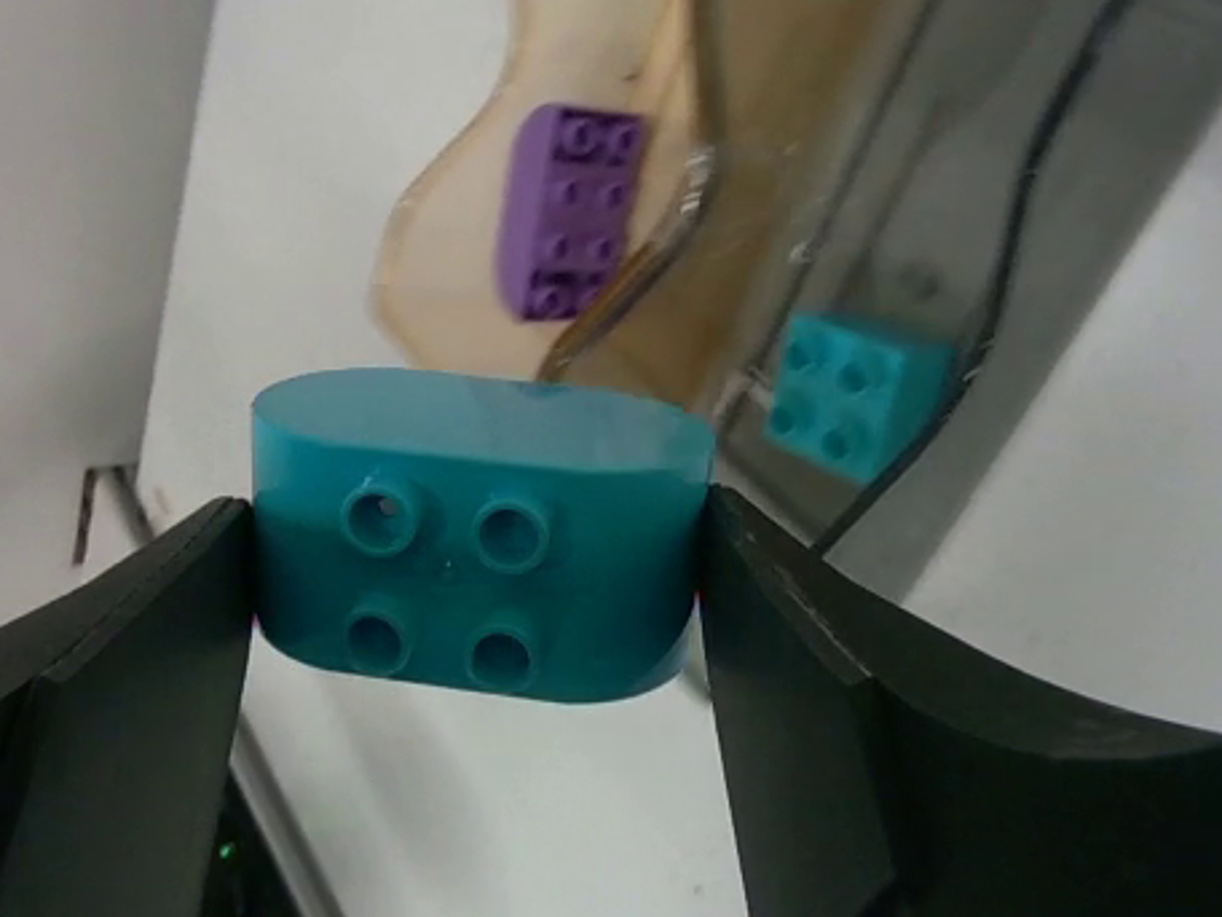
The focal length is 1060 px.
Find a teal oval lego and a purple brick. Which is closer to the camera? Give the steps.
Teal oval lego: at (467, 532), depth ≈ 12.5 cm
Purple brick: at (574, 156), depth ≈ 29.6 cm
Comparison: 12.5 < 29.6
Closer: teal oval lego
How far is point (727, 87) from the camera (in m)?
0.226
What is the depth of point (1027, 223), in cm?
17.2
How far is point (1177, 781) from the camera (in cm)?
4.3
